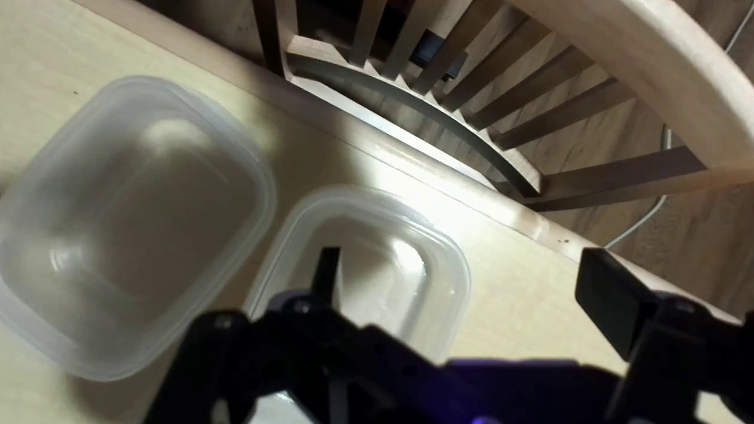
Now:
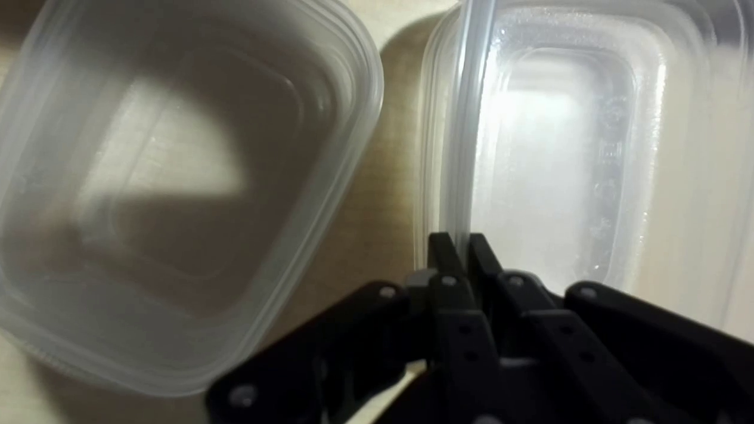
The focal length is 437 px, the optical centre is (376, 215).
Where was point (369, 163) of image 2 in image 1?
[272, 244]
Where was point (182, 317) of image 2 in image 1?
[114, 322]
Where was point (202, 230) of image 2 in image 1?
[144, 265]
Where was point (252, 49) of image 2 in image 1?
[207, 153]
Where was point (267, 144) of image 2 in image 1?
[203, 217]
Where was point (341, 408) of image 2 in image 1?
on the gripper
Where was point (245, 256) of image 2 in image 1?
[169, 289]
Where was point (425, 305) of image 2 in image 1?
on the gripper
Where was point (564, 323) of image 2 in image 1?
on the gripper
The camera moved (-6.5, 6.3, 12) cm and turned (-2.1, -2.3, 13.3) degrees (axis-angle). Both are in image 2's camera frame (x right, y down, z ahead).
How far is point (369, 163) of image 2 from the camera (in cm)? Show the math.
Match in image 1: (272, 244)
Lens distortion: small
With the camera's turn undone = (272, 244) rotated by (2.1, 2.3, -13.3) degrees = (298, 249)
Parallax in y = 249 - 163 = 86 px
Pixels from centre = 249 - 215 = 34 px
Depth = (focal length × move down - pixels from centre × move ahead) / parallax = (437 × 6.3 - 34 × 12) / 86 = (2753.1 - 408) / 86 = 2345.1 / 86 = 27.3 cm
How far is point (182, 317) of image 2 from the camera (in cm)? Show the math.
Match in image 1: (114, 322)
Lens distortion: small
With the camera's turn undone = (114, 322) rotated by (2.1, 2.3, -13.3) degrees = (168, 357)
Parallax in y = 357 - 317 = 40 px
Pixels from centre = 357 - 215 = 142 px
Depth = (focal length × move down - pixels from centre × move ahead) / parallax = (437 × 6.3 - 142 × 12) / 40 = (2753.1 - 1704) / 40 = 1049.1 / 40 = 26.2 cm
